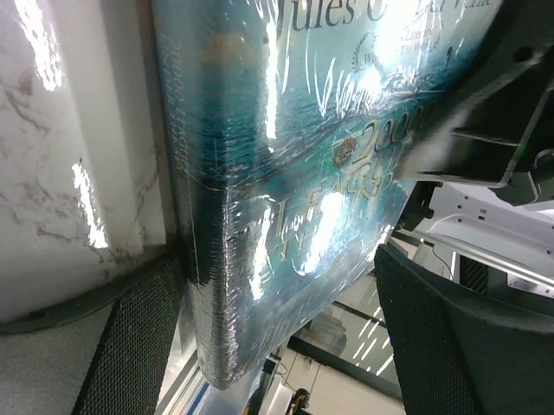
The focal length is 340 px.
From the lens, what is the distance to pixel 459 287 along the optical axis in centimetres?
9.1

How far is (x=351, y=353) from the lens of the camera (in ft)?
13.074

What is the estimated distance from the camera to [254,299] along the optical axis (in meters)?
0.147

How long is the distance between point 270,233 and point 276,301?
5.4 cm

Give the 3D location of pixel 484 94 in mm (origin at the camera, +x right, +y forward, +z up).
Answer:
(94, 156, 53)

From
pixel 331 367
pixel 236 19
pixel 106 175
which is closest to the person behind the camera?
pixel 236 19

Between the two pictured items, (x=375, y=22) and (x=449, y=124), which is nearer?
(x=375, y=22)

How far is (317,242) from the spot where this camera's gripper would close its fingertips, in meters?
0.021

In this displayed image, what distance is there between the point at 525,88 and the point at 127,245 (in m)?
0.192

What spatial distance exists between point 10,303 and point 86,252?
2.1cm

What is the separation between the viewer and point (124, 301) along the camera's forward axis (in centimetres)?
9.1

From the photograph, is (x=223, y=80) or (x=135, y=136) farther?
(x=135, y=136)

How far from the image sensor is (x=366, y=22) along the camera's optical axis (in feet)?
0.307

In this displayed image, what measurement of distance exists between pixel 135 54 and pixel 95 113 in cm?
1.9

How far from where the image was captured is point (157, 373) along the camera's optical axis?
0.114 m

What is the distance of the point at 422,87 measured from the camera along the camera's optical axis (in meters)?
0.142

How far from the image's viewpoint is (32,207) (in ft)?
0.245

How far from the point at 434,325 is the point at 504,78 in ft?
0.417

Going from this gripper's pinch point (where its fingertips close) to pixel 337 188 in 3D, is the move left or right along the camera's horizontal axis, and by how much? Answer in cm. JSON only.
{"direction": "right", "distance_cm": 2.5}

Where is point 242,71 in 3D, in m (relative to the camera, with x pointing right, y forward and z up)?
(-0.009, 0.076, 0.031)

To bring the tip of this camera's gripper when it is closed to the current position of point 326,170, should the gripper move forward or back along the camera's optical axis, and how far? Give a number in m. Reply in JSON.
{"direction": "back", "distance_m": 0.023}

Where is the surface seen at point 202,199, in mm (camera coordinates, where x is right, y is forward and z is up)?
(-23, 100, 3)

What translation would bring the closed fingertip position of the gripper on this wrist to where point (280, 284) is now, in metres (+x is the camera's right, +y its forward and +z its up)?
(0.001, 0.009, -0.017)

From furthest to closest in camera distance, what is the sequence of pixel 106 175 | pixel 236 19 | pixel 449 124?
pixel 449 124, pixel 106 175, pixel 236 19

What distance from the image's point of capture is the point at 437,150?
166 mm

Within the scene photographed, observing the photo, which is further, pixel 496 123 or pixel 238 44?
pixel 496 123

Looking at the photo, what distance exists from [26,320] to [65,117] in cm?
4.6
